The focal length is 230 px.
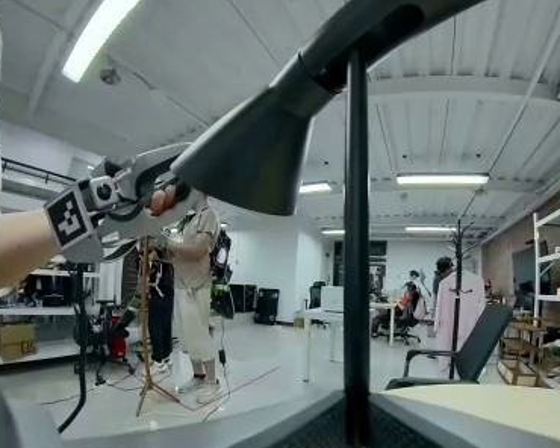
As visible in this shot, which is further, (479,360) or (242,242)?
(242,242)

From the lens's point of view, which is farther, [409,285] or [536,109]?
[409,285]

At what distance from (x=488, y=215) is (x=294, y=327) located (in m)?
5.05

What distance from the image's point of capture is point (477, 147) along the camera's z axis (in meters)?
2.17

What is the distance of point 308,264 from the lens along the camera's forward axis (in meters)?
5.05

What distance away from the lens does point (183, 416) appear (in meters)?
1.50

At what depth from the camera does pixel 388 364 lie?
2.32 metres

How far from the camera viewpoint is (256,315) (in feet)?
17.57

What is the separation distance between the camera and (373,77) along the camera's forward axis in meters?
1.86

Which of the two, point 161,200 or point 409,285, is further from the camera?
point 409,285

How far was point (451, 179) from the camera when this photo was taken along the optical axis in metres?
2.36

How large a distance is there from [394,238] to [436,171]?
5.697 feet

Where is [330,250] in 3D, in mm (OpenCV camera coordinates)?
(1135, 584, 5147)

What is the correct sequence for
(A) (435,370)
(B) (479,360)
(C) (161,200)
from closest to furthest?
(C) (161,200), (B) (479,360), (A) (435,370)

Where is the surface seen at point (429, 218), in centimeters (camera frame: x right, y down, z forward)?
(293.8, -24.0, 399.9)

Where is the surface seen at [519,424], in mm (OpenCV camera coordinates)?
(452, 385, 165)

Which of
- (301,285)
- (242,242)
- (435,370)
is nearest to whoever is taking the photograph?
(435,370)

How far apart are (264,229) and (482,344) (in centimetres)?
511.7

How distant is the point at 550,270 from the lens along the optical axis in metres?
1.30

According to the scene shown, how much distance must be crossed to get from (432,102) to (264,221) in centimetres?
429.0

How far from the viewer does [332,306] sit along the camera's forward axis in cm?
215.9

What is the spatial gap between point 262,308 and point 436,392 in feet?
17.16

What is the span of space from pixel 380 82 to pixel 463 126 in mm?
1102
